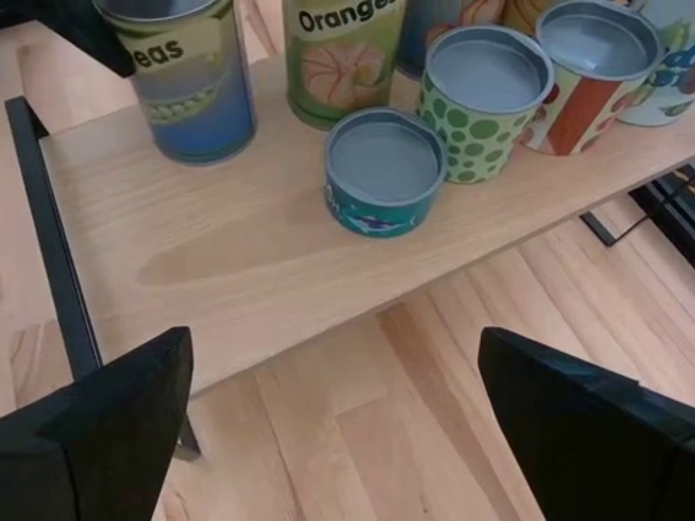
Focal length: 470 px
Camera-to-point x=663, y=86 range in centimeters? 27.6cm.
Camera-to-shelf at x=275, y=261 range in centimeters? 25.2cm.
Camera-to-point x=361, y=197 range in centimeters? 23.6cm.
Camera-to-point x=351, y=73 range in centimeters? 25.5cm.
Camera-to-point x=364, y=187 range in centimeters? 24.7cm.
Camera-to-point x=78, y=54 range in centimeters? 51.7cm.
Tell me the distance between the camera and point x=487, y=268. Answer in centimeters. 42.4cm.
